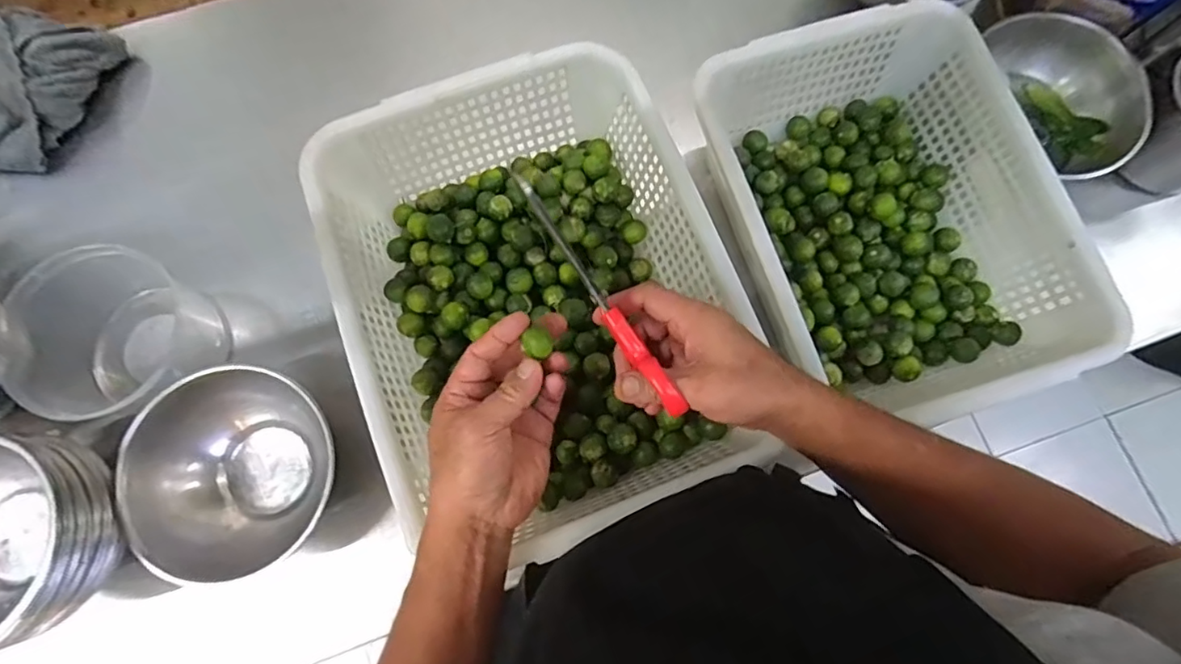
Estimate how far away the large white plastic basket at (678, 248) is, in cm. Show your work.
Endpoints: (455, 75), (606, 527)
Actual span ≈ 41.4 cm
Apparent span = √((606 − 455)² + (527 − 75)²) = 477 px
Focal length ≈ 580 px
Distance from the camera = focal length × actual span ÷ apparent span = 580 × 41.4 ÷ 477 = 50.3 cm
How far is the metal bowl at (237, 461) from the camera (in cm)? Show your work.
Endpoints: (114, 476), (335, 476)
Actual span ≈ 19.1 cm
Apparent span = 335 − 114 = 221 px
Distance from the camera = focal length × actual span ÷ apparent span = 580 × 19.1 ÷ 221 = 50.1 cm
